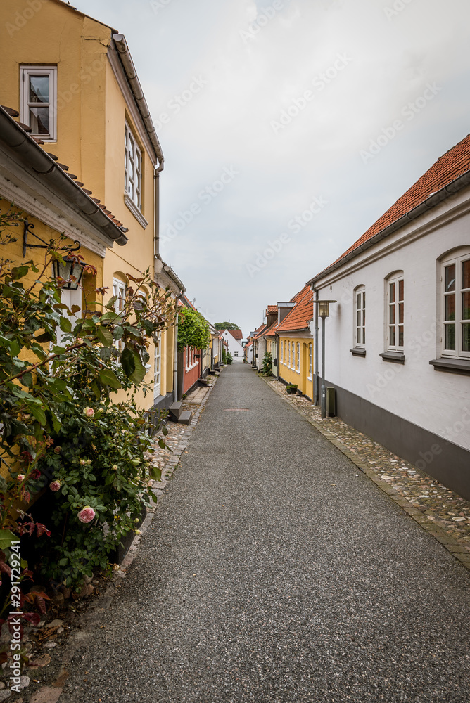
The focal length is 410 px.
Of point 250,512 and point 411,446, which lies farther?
point 411,446

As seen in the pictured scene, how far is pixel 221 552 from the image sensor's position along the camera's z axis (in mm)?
3754

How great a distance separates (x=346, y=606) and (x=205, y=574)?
1.12 metres

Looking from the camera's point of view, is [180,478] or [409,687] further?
[180,478]

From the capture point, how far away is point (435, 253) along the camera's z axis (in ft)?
18.9

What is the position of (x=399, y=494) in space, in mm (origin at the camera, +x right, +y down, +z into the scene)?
(2100, 1823, 5246)

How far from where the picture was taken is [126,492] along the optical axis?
3.01m

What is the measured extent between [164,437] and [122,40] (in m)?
6.46

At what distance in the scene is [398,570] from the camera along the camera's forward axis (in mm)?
3477

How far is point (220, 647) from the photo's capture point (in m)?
2.53

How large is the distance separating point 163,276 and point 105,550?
24.5 feet

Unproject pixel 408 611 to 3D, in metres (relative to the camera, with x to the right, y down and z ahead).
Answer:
(1.23, 1.84, 2.91)

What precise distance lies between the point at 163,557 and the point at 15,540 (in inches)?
93.5

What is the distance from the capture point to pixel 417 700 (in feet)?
7.11

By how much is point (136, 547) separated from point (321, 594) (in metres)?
1.73

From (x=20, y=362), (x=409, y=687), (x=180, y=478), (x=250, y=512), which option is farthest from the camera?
(x=180, y=478)

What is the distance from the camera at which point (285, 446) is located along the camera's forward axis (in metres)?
7.95

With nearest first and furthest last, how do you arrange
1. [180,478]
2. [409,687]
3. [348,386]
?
[409,687]
[180,478]
[348,386]

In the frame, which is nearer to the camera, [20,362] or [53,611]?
[20,362]

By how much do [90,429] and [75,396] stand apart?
281 millimetres

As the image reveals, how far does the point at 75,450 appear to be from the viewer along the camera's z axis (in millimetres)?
2959

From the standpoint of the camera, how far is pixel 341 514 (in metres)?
4.66

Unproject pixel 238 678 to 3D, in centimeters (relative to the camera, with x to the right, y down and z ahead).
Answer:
(2, 182, 230)
